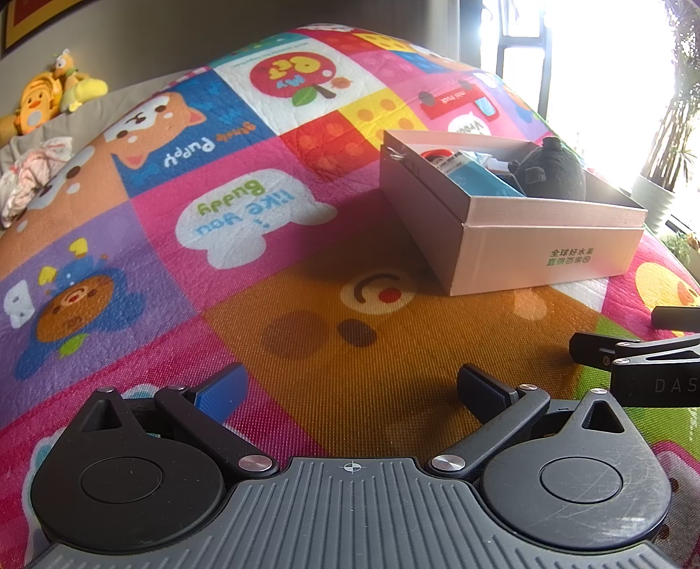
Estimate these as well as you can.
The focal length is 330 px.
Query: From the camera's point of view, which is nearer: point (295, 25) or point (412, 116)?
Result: Point (412, 116)
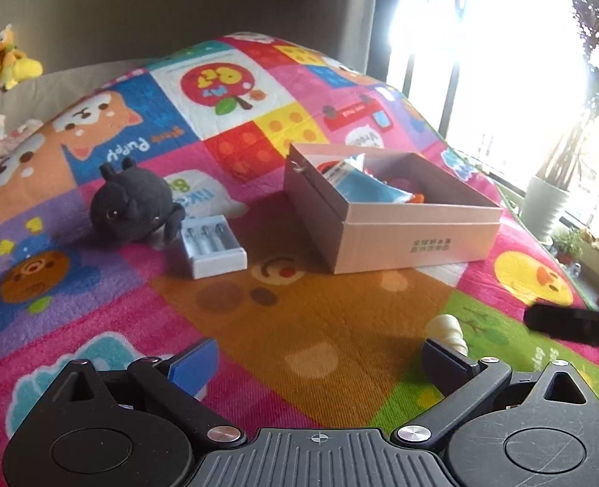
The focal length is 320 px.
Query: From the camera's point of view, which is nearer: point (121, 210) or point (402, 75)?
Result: Point (121, 210)
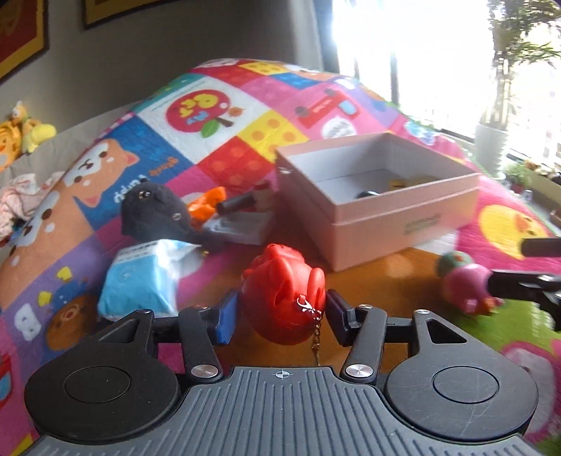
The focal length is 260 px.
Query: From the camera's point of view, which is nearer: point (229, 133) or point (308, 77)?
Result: Point (229, 133)
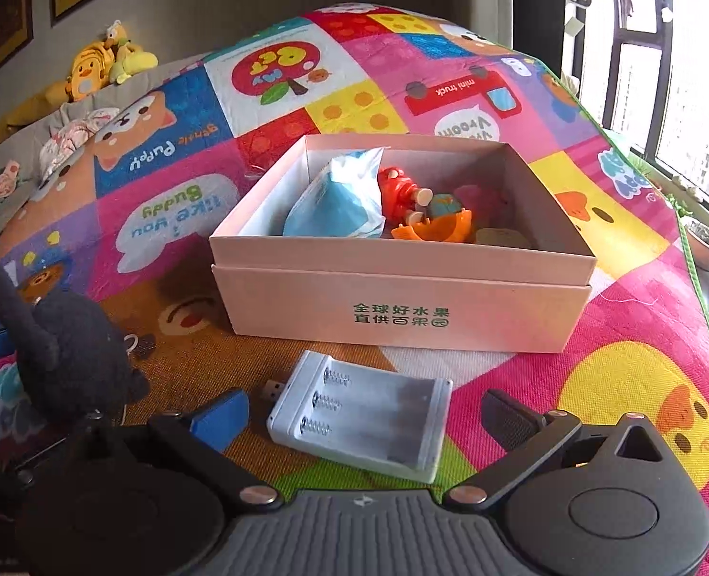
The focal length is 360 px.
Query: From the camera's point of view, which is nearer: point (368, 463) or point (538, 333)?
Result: Point (368, 463)
